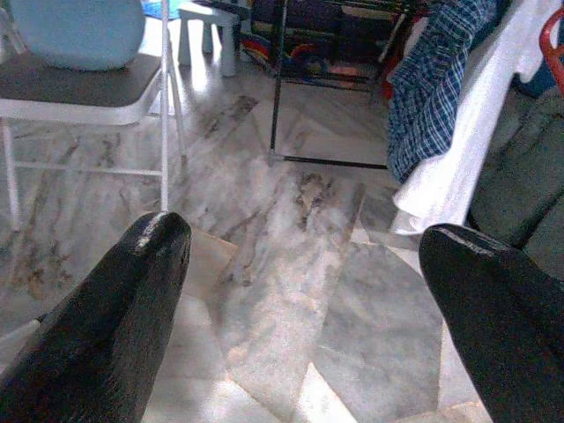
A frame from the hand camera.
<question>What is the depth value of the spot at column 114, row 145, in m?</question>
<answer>1.277 m.</answer>
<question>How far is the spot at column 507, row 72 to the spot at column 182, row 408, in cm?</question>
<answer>96.0 cm.</answer>
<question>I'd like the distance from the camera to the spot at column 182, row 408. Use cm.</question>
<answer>73.1 cm.</answer>
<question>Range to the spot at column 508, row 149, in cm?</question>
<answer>100.2 cm.</answer>
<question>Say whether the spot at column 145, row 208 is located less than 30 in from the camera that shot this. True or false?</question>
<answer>False.</answer>
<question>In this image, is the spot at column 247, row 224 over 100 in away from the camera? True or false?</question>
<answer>False.</answer>
